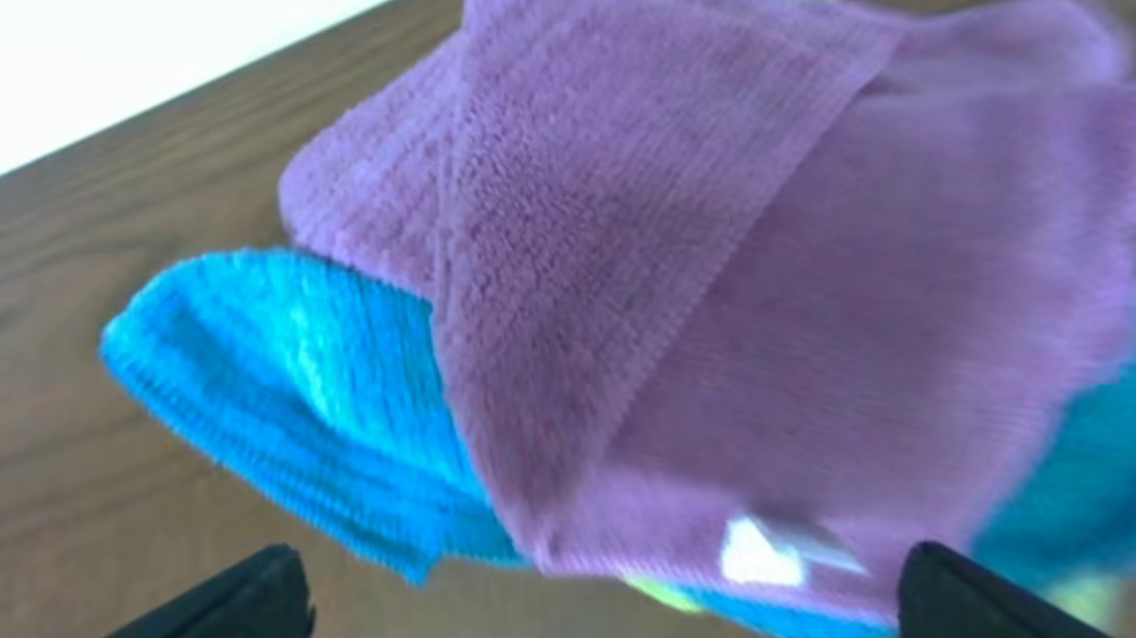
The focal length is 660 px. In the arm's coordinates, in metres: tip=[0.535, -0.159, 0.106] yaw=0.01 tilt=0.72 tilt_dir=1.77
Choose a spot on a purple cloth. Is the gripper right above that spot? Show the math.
Purple cloth: at (765, 218)
Going straight down, the gripper lands at: (633, 579)
Offset right in the image ≈ 0.033 m
Offset up in the image ≈ 0.087 m
Image right, in the arm's axes = (cos(yaw), sin(yaw)) = (cos(0.01), sin(0.01)) = (1.000, 0.010)
Image up, in the arm's axes = (-sin(yaw), cos(yaw)) = (-0.010, 1.000)
Move = offset right · image right + offset up · image up = 0.033 · (1.000, 0.010) + 0.087 · (-0.010, 1.000) = (0.032, 0.087) m
New position = tip + move = (0.535, -0.159) + (0.032, 0.087) = (0.567, -0.072) m
Length of the move = √(0.032² + 0.087²) = 0.093 m
Lined up (within 0.02 m)? 0.093 ≥ 0.02, so no
